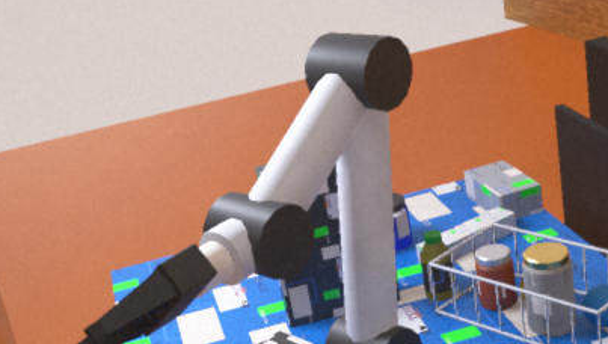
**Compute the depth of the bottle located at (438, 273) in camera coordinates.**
177 cm

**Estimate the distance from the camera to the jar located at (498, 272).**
169 cm

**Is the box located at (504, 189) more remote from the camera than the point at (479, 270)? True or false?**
True

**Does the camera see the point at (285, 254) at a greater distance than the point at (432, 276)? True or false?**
False

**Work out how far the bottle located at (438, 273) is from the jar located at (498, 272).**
12 cm

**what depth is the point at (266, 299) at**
191 cm

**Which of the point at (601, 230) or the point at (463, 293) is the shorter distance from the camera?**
The point at (463, 293)

